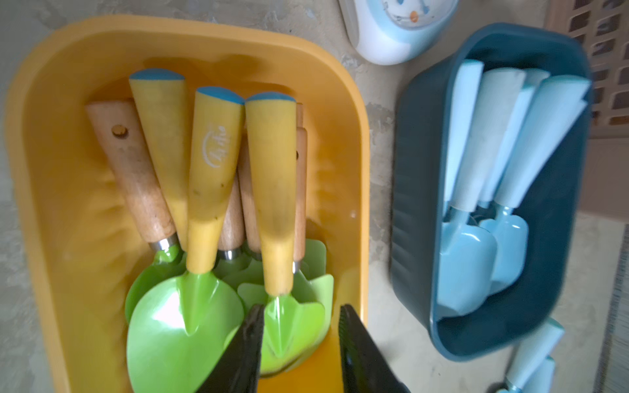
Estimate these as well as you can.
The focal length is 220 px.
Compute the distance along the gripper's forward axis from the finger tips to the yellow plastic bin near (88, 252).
2.8 centimetres

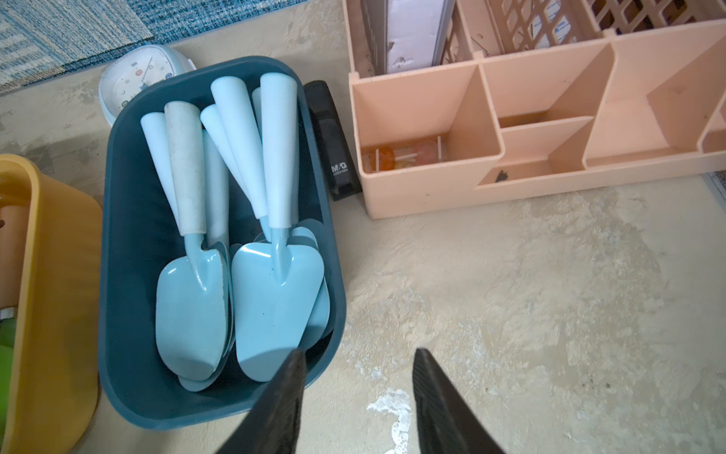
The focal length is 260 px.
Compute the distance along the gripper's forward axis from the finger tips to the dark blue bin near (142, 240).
11.9 centimetres

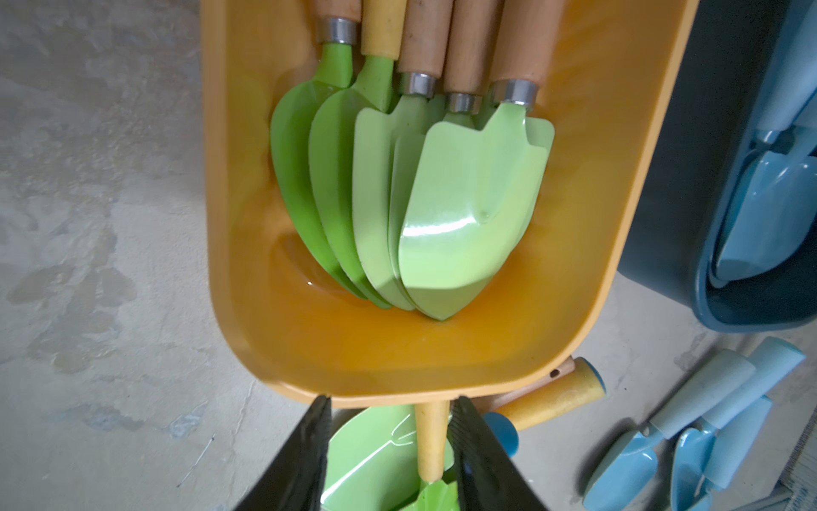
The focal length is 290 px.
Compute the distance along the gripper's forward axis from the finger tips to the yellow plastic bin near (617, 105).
7.3 centimetres

